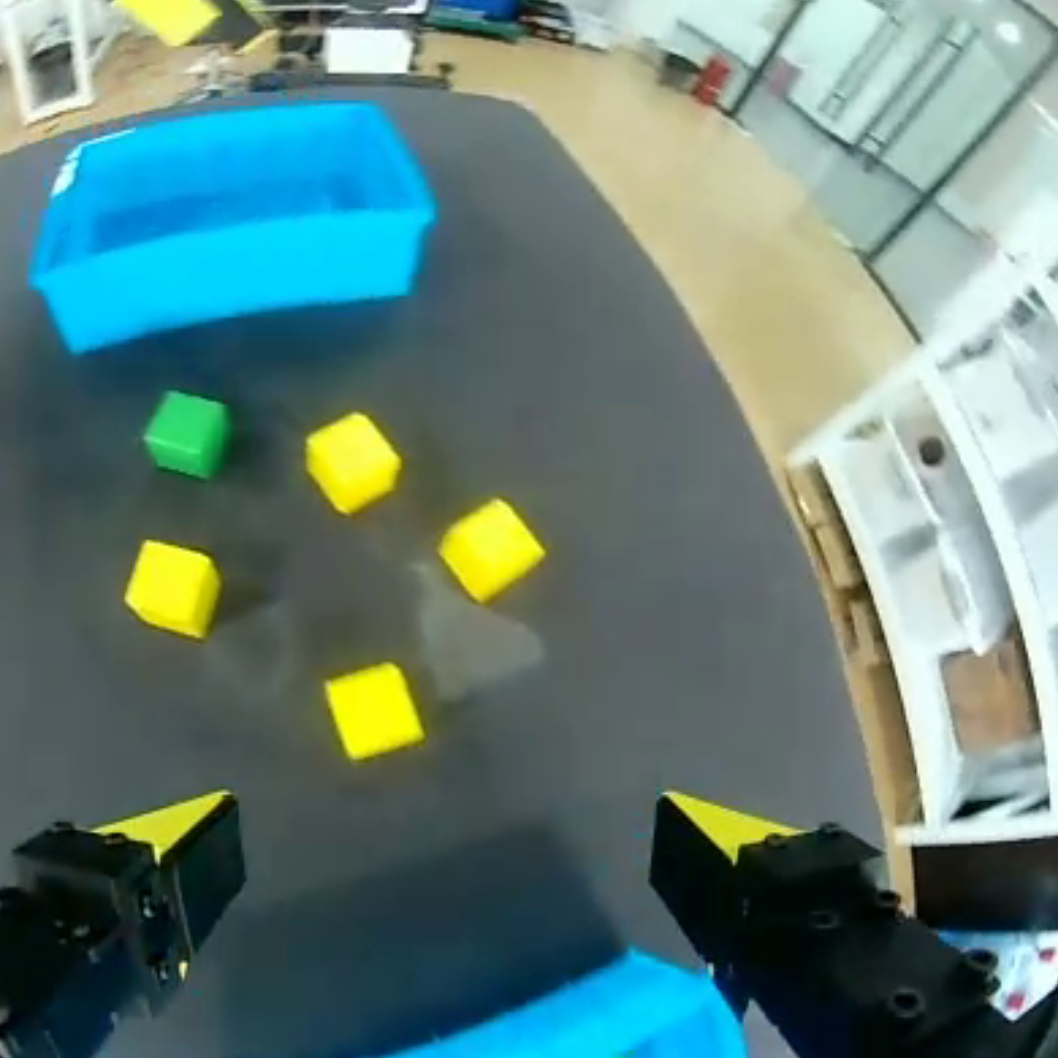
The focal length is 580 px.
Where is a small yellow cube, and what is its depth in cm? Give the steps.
Position in the image: (375, 714)
Edges: (360, 670), (386, 749)
Size in pixels = sqrt((386 - 360)^2 + (749 - 670)^2) = 83 px
Actual size: about 3.3 cm
Distance from the camera = focal length * actual size / size in pixels = 580 * 3.3 / 83 = 23.1 cm
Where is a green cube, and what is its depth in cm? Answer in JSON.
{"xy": [188, 429], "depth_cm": 24.1}
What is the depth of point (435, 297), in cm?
32.7
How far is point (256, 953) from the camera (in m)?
0.20
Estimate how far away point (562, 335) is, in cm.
34.2
